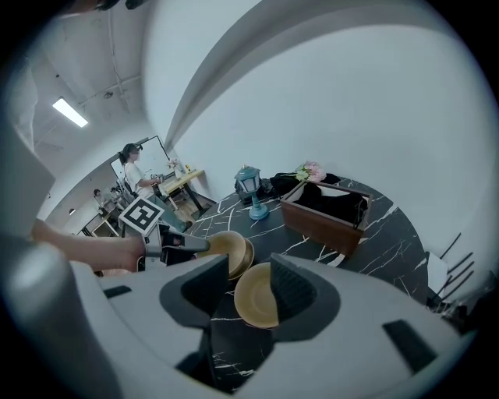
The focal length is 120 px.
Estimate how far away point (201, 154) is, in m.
1.419
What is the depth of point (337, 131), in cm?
37.2
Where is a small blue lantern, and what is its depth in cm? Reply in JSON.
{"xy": [248, 176], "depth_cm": 32.9}
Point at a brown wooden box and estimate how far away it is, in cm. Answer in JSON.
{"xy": [338, 234], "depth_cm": 19.9}
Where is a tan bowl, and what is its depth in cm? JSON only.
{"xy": [253, 298], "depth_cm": 19.2}
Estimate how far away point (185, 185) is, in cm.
177.7
